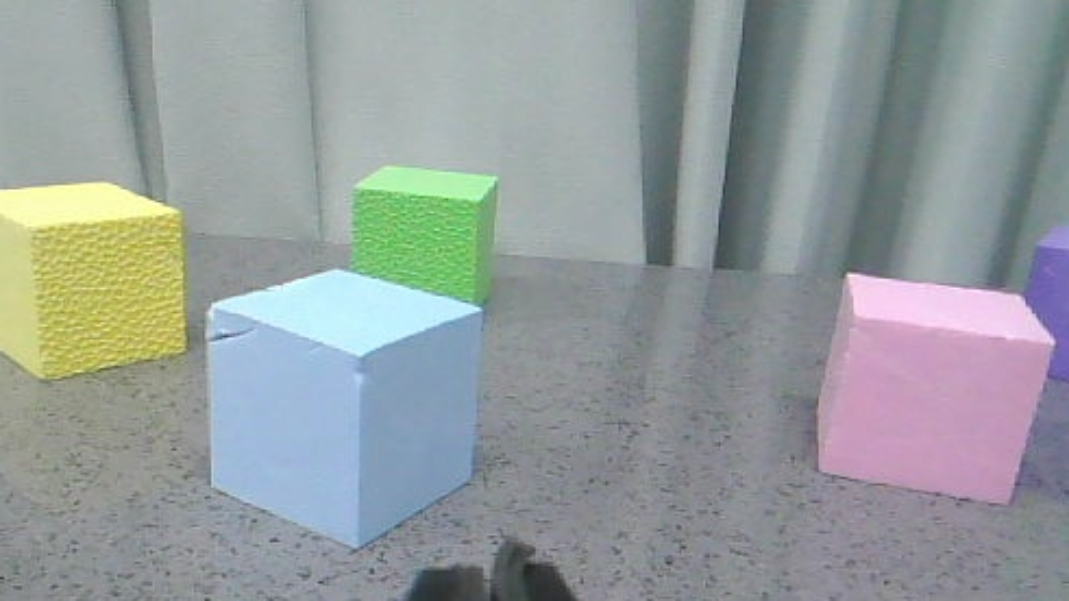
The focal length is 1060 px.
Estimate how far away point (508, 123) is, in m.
0.617
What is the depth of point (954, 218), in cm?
64.5
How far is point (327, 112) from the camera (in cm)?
62.0
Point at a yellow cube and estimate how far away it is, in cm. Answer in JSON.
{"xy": [79, 277], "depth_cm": 40.2}
